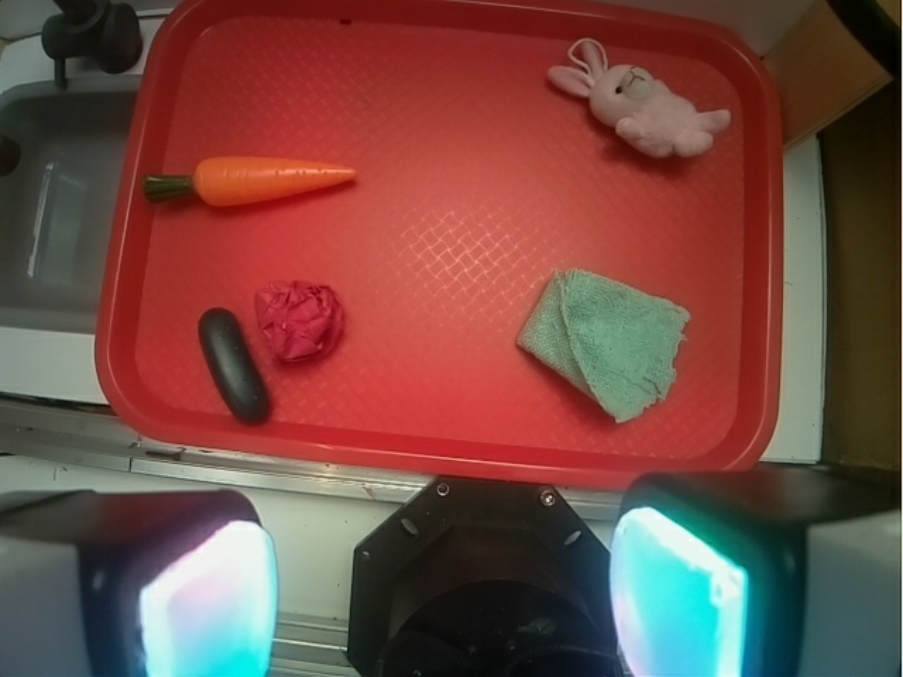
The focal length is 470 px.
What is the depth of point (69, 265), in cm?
30.5
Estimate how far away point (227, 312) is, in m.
0.279
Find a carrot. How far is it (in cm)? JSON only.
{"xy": [268, 179], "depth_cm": 27.4}
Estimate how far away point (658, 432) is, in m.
0.278
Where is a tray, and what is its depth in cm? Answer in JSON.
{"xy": [452, 437], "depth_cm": 28.1}
